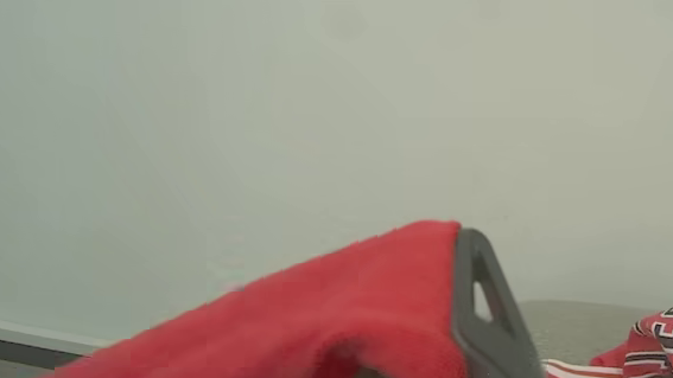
straight-line distance the surface at (433, 178) to the surface at (525, 252) (cm) = 13
straight-line distance the surface at (662, 262) to the surface at (589, 166) (cm) = 14
straight-line distance the surface at (518, 247) to the surface at (289, 40) (cm) = 31
the surface at (433, 178) depth (cm) = 60
the surface at (662, 262) distance from lens (cm) = 55
the surface at (589, 166) distance from lens (cm) = 54
